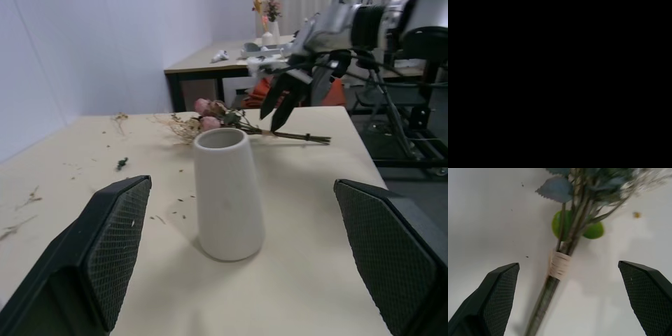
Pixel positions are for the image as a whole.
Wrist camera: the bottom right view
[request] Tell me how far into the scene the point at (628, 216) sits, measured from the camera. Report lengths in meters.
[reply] About 0.16 m.
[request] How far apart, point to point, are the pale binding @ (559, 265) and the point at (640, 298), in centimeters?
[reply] About 7 cm.
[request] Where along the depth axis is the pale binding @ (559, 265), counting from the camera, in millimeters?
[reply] About 133 mm.
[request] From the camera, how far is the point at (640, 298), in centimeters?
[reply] About 8 cm.
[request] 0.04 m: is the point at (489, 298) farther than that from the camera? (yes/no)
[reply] Yes.
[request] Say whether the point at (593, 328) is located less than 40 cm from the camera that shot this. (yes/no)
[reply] Yes.
